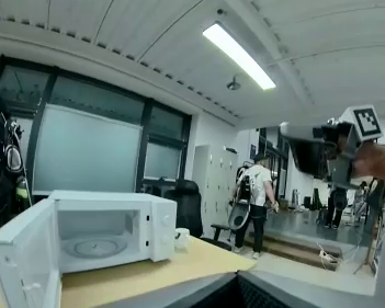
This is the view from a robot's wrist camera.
### Of the cup at [181, 234] and point [322, 262], which one is farther from the camera?
Point [322, 262].

### Of point [337, 87] and the microwave at [100, 228], which one is farther from the camera?
Point [337, 87].

### Of point [264, 120] and point [160, 87], which one is farther from the camera?
Point [264, 120].

